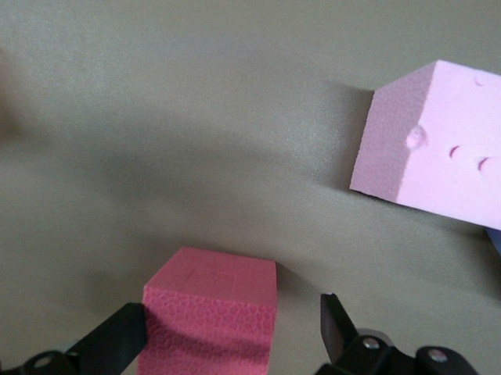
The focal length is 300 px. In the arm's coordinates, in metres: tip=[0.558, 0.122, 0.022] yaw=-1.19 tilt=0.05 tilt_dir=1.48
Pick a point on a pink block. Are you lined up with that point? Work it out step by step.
Pink block: pixel (209, 301)
Where the gripper would land: (232, 298)
Gap right in the image ≈ -0.007 m
Gap up in the image ≈ 0.015 m
Image right, in the arm's axes = (cos(yaw), sin(yaw)) = (cos(-1.19), sin(-1.19)) = (0.372, -0.928)
Image up, in the arm's axes = (-sin(yaw), cos(yaw)) = (0.928, 0.372)
Move = gap right × image right + gap up × image up = -0.007 × (0.372, -0.928) + 0.015 × (0.928, 0.372) = (0.011, 0.012) m
Goal = tip + move = (0.558, 0.122) + (0.011, 0.012) = (0.569, 0.134) m
Length of the move = √(0.011² + 0.012²) = 0.016 m
Lined up (within 0.02 m)? 0.016 < 0.02, so yes
